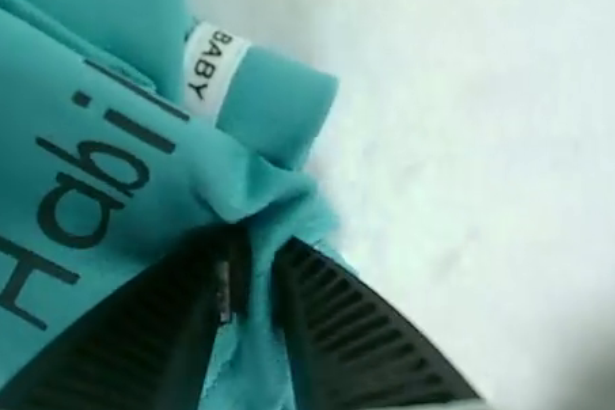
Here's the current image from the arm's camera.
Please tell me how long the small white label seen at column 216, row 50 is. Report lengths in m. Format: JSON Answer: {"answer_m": 0.016}
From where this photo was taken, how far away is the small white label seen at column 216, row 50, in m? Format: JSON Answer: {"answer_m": 0.111}
